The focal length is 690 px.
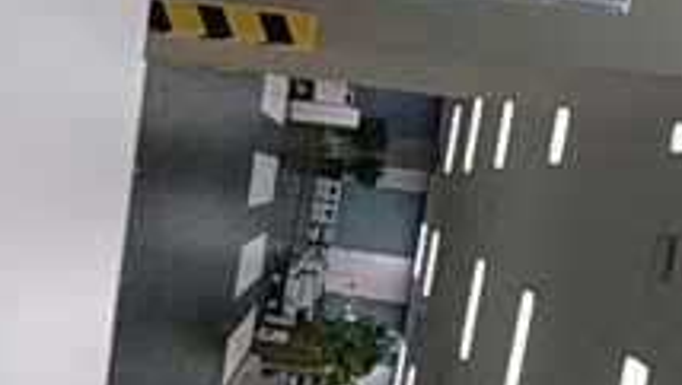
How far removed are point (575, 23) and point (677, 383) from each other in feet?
7.579

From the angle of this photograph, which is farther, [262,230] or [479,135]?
[479,135]

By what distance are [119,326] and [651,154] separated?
325.4 cm

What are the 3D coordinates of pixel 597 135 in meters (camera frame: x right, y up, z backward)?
(1.862, 0.411, -5.479)

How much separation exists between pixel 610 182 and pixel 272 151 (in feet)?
12.237

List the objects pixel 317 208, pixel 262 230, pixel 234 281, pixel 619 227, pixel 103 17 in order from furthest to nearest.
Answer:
pixel 317 208 > pixel 262 230 > pixel 234 281 > pixel 619 227 > pixel 103 17

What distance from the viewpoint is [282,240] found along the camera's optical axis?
32.405 feet

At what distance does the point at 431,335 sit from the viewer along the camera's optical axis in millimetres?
10953

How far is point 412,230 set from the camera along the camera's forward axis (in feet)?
45.914

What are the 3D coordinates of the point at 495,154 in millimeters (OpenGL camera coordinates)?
(1864, 456, -8994)

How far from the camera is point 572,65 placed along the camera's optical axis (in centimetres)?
204.9

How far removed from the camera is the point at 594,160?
5419 mm

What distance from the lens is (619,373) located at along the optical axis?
4.287m

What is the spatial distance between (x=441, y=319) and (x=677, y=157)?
6.692m

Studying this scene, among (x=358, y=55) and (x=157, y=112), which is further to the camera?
(x=157, y=112)

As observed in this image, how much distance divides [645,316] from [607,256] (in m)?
0.783

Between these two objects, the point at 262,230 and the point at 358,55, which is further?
the point at 262,230

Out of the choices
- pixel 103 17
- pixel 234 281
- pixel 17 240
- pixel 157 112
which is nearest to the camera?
pixel 17 240

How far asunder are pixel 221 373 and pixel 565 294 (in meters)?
3.121

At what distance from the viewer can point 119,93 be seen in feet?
1.636

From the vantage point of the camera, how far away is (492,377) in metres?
7.211

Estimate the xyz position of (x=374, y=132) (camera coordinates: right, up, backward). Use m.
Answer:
(0.577, 1.139, -13.566)

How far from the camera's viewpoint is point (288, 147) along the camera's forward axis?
915.3 cm
